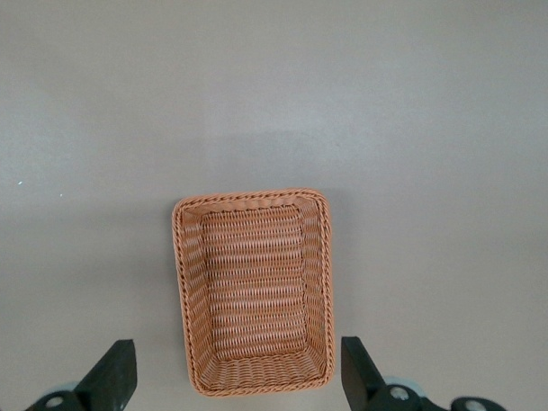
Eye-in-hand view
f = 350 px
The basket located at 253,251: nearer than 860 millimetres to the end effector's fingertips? yes
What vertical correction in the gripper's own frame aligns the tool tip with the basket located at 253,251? 50 millimetres down
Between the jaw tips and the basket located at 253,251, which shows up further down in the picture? the jaw tips
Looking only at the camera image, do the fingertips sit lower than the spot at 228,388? no
